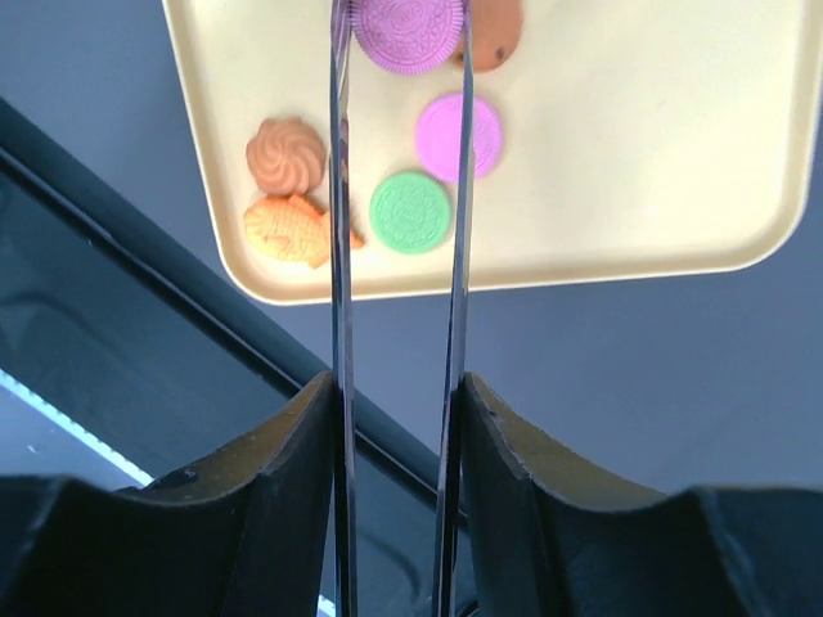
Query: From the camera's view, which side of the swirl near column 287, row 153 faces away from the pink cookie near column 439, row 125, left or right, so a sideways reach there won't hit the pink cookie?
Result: left
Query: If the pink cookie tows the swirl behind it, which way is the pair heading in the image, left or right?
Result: right
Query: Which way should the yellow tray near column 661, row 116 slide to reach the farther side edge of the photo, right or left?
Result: left
